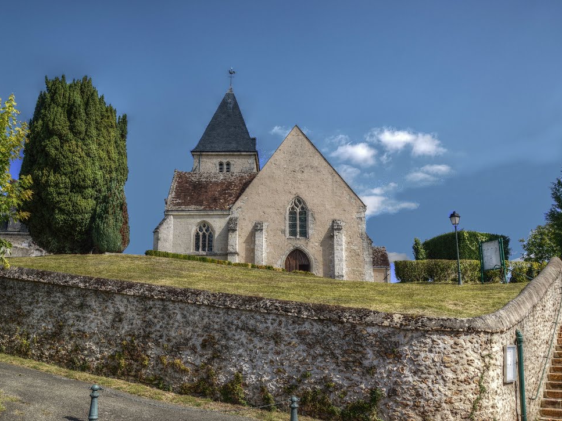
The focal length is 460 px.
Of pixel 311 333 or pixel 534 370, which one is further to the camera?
pixel 534 370

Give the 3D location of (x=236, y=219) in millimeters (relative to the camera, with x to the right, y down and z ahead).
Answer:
(-2899, 574, 30139)

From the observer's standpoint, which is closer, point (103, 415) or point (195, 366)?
point (103, 415)

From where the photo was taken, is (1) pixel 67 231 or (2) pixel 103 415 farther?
(1) pixel 67 231

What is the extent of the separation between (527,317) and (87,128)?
864 inches

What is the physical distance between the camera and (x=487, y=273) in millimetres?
26107

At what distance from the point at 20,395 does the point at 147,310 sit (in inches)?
111

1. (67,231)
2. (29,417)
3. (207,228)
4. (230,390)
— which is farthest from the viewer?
(207,228)

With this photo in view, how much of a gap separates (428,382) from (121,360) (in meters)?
6.56

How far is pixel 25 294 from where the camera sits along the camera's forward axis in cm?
1164

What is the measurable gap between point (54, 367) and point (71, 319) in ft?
3.72

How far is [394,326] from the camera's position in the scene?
8550 millimetres

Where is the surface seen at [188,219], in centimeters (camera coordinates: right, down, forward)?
(-618, 58, 3072)

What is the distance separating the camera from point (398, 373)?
27.6 ft

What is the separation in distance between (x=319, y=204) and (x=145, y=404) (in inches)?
875

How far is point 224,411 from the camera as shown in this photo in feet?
28.9

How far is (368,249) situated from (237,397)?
21.0 metres

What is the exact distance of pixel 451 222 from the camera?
65.4 feet

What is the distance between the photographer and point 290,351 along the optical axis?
29.8 feet

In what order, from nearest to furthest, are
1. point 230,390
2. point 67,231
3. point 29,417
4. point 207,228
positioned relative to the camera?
point 29,417, point 230,390, point 67,231, point 207,228

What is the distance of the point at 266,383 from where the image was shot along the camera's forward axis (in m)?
9.12

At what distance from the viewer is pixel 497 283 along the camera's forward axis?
786 inches

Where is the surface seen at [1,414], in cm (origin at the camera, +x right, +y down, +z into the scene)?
(-467, 341, 771)
